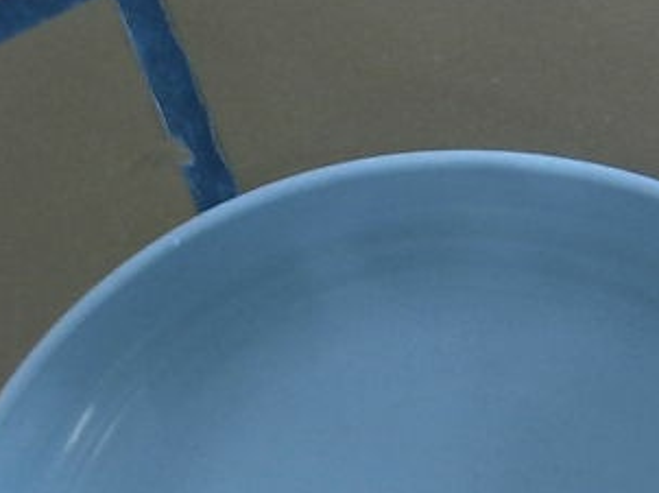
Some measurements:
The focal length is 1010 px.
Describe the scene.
A shiny, light blue round dish fills the lower part of the view, with only part of it in frame. It sits on a plain brownish-grey surface. Strips of darker blue, rough-edged in places, run across the surface at the upper left.
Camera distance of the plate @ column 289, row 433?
19cm
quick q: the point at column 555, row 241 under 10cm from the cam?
no
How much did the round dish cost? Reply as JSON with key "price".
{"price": "can't tell from the photo"}
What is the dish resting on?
A brownish-grey surface
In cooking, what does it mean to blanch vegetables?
Boil briefly, then cool in ice water
